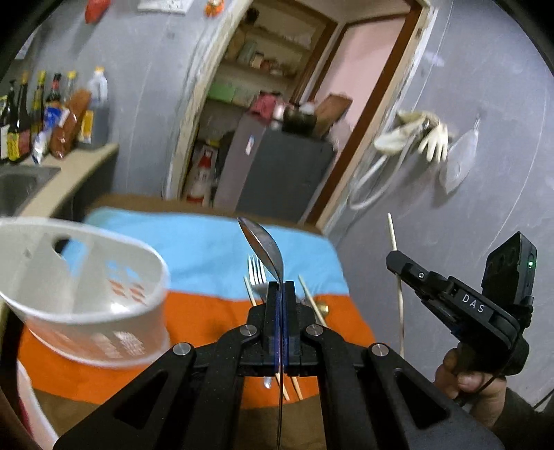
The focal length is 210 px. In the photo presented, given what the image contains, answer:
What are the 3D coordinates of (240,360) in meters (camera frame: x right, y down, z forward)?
(-0.013, 0.045, 0.066)

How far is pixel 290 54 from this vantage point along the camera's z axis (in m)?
1.467

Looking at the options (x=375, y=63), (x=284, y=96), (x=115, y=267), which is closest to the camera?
(x=115, y=267)

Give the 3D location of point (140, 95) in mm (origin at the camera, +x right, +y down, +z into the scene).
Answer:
(-418, -419, 441)

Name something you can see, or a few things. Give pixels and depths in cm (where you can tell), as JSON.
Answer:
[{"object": "fork", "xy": [255, 268], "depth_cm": 33.3}, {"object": "orange cloth", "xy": [194, 315], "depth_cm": 23.1}, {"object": "white perforated utensil holder", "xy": [87, 291]}, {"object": "dark cabinet", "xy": [277, 177], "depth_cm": 118.8}, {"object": "steel spoon", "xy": [264, 246], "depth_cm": 12.2}]

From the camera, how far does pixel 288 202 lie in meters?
1.340

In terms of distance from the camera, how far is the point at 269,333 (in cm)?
7.8

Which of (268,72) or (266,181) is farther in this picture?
(268,72)

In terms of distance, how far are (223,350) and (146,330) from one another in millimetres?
102

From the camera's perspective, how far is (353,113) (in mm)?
1114

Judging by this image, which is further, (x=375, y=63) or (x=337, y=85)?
(x=337, y=85)

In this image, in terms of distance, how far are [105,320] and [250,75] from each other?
2052 mm

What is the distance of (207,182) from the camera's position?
5.312 ft

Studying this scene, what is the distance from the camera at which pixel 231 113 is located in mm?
1628

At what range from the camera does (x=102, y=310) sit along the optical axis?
154 mm

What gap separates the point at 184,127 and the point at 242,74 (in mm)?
1412

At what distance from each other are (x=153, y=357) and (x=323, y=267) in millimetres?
330

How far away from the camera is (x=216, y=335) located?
0.732ft
